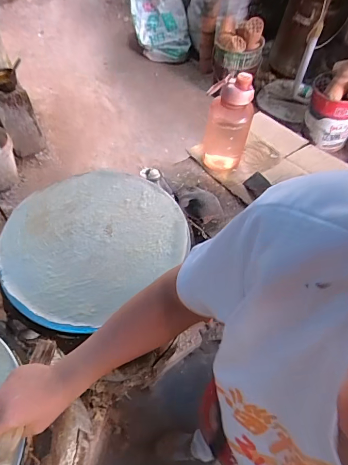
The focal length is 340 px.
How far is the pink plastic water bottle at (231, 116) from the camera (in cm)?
82.0
